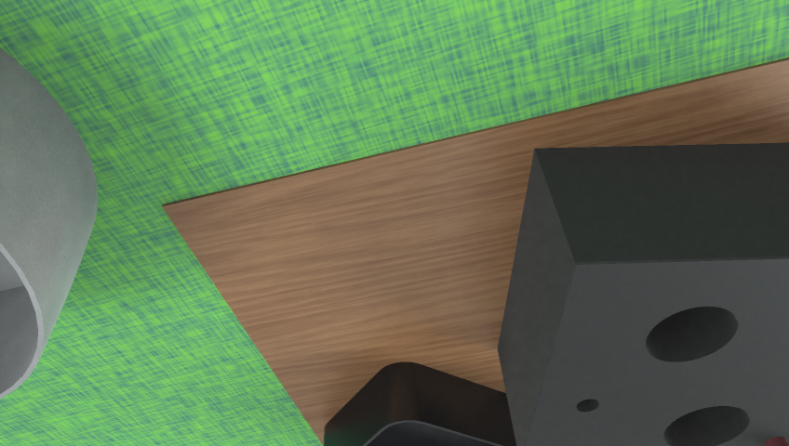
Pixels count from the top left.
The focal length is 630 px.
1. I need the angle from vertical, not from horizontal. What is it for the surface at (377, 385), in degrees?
0
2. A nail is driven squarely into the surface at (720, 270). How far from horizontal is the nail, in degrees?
90
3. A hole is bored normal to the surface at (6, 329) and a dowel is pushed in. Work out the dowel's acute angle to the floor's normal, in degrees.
88
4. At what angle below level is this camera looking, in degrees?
48
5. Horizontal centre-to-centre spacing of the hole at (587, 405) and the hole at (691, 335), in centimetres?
5
